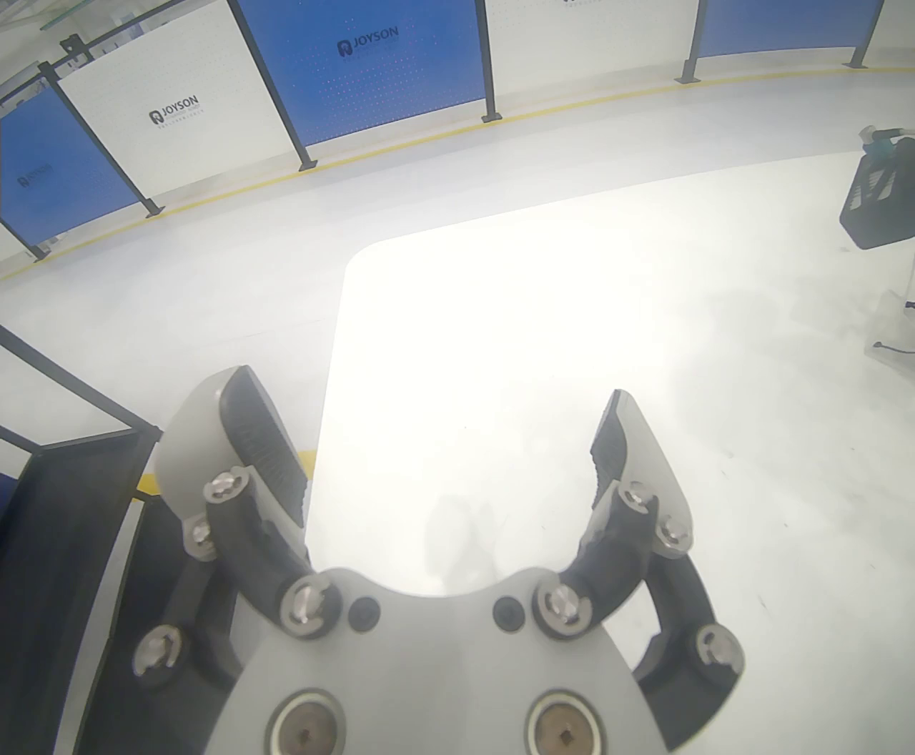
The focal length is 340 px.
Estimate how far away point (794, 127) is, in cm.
170.8
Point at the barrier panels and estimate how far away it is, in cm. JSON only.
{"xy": [372, 63], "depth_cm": 218.7}
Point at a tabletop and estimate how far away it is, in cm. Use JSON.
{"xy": [500, 321], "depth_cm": 33.9}
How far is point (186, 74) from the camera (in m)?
2.10
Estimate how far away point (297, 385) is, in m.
1.31
